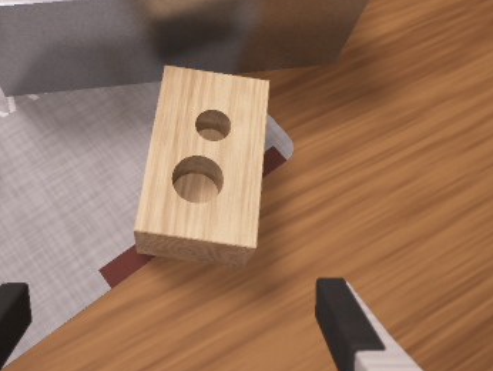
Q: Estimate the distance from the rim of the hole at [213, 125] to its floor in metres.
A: 0.019 meters
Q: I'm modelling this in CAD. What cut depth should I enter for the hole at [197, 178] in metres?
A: 0.020 meters
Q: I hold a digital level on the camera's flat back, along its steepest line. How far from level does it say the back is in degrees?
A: 24 deg
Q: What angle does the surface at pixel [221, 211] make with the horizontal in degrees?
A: 0 deg
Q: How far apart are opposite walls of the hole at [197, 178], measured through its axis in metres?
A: 0.022 meters
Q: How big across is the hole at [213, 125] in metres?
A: 0.016 meters
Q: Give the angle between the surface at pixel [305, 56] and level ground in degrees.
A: 90 deg
